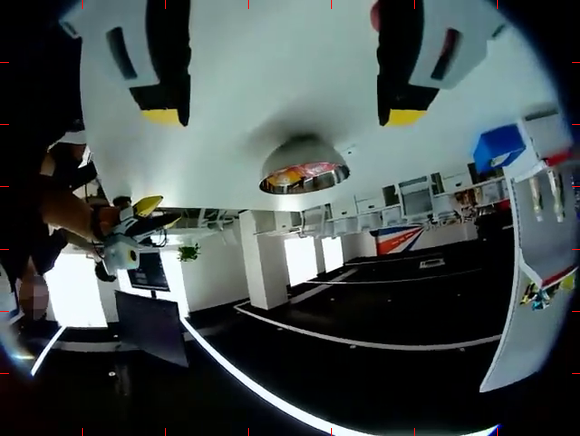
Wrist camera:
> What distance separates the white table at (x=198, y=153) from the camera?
about 38.8 cm
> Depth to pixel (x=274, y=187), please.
about 45.4 cm
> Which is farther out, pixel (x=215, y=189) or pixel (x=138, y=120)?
pixel (x=215, y=189)
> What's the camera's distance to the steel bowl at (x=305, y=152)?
about 33.5 cm
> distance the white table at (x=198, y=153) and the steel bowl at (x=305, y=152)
about 23.8 cm
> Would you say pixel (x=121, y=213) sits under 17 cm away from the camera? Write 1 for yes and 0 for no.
0
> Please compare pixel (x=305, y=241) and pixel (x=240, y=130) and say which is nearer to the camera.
pixel (x=240, y=130)
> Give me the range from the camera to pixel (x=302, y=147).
about 34.1 cm
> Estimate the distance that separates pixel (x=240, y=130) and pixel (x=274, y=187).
about 16.6 cm
